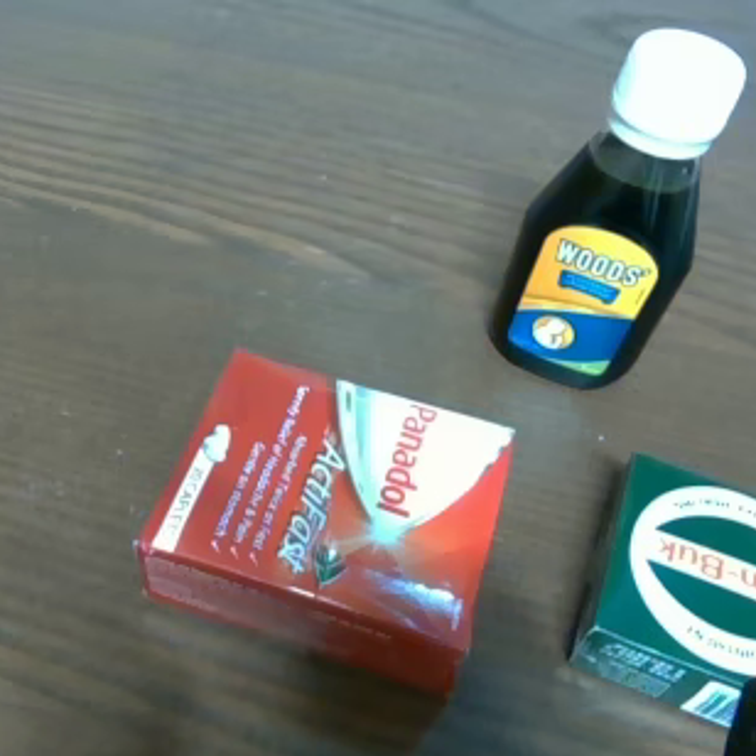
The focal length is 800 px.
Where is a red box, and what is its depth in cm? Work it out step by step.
Location: (317, 531)
Opposite edges: (182, 464), (482, 564)
Apparent span = sqrt((482 - 182)^2 + (564 - 464)^2) = 316 px
True span ≈ 8.3 cm
Distance = focal length * true span / apparent span = 800 * 8.3 / 316 = 21.0 cm
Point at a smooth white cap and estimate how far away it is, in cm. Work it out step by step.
Location: (683, 72)
Opposite edges: (623, 71), (726, 116)
Apparent span = sqrt((726 - 623)^2 + (116 - 71)^2) = 112 px
True span ≈ 2.9 cm
Distance = focal length * true span / apparent span = 800 * 2.9 / 112 = 20.7 cm
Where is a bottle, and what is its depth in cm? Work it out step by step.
Location: (602, 254)
Opposite edges: (552, 182), (694, 229)
Apparent span = sqrt((694 - 552)^2 + (229 - 182)^2) = 150 px
True span ≈ 4.4 cm
Distance = focal length * true span / apparent span = 800 * 4.4 / 150 = 23.5 cm
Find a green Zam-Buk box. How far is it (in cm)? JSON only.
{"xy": [715, 609], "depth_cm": 20.7}
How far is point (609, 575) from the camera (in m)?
0.21
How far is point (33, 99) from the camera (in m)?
0.36
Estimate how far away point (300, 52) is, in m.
0.40
